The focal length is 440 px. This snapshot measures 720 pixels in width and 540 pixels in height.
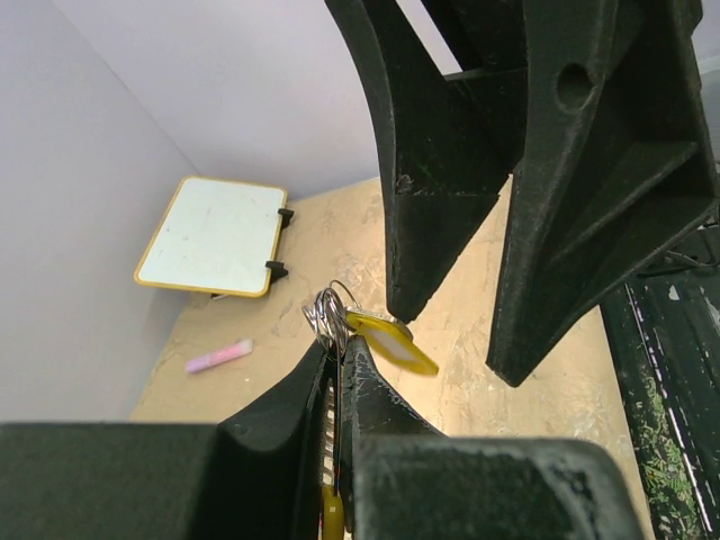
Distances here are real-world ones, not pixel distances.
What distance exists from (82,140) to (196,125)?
0.208 m

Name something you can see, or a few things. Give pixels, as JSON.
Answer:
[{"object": "keyring", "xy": [327, 314]}]

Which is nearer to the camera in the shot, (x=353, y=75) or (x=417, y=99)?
(x=417, y=99)

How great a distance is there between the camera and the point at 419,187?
15.3 cm

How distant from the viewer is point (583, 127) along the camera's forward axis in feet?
0.304

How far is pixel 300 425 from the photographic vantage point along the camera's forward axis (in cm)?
7.7

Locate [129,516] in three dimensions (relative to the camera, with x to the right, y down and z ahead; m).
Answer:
(-0.016, 0.017, 0.030)

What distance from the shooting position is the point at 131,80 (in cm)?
81.1

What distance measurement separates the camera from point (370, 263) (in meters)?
0.690

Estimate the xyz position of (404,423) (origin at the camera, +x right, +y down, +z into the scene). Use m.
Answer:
(0.007, 0.028, 0.081)

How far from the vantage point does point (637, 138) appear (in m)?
0.116

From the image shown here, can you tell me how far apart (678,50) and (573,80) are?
26mm

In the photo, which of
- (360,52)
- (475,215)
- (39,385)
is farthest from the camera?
(39,385)

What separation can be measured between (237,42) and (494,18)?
0.730m

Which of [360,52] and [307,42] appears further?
[307,42]

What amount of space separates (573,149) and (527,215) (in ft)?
0.059

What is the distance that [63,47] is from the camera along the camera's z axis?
0.725m

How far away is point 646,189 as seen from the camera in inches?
4.44
